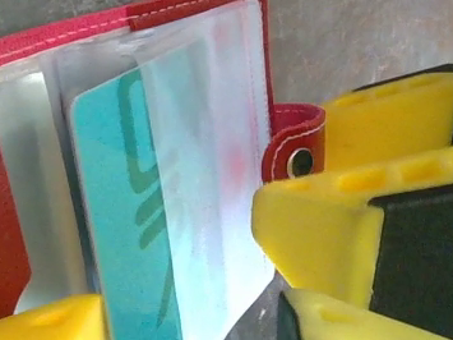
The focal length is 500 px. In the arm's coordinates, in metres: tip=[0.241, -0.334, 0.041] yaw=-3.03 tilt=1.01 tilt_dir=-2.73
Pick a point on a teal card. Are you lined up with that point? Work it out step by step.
Teal card: pixel (134, 246)
Spot straight below the gripper: (124, 293)
Offset right in the image ≈ 0.004 m
Offset up in the image ≈ 0.009 m
Image right, in the arm's axes = (cos(yaw), sin(yaw)) = (cos(-3.03), sin(-3.03)) = (-0.994, -0.111)
Image up, in the arm's axes = (-sin(yaw), cos(yaw)) = (0.111, -0.994)
Move = offset right × image right + offset up × image up = 0.004 × (-0.994, -0.111) + 0.009 × (0.111, -0.994) = (-0.003, -0.009) m
Goal = tip + move = (0.241, -0.334) + (-0.003, -0.009) = (0.238, -0.343) m
Distance to move = √((-0.003)² + (-0.009)²) = 0.009 m
Lined up (within 0.02 m)? 0.009 < 0.02, so yes
